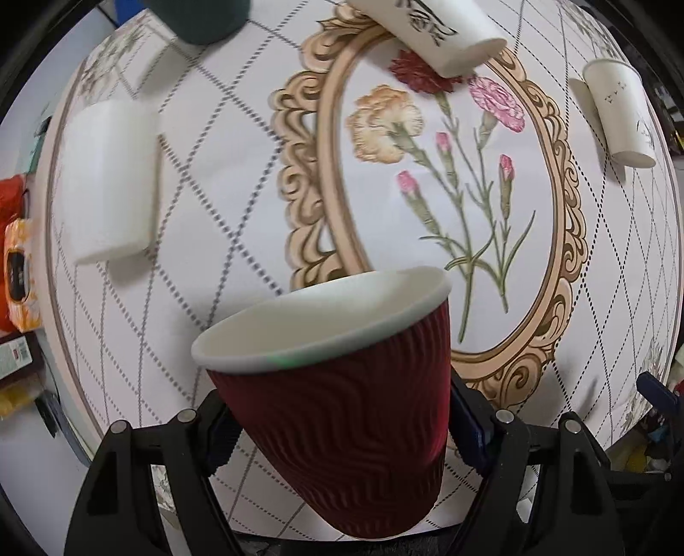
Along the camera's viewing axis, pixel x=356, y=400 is 5.4 cm out.
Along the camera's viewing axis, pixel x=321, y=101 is 12.6 cm out.
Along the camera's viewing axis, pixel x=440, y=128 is 12.6 cm out.
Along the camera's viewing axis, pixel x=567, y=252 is 13.4 cm out.
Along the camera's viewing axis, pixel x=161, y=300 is 15.0 cm out.
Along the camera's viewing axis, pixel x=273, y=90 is 12.5 cm out.
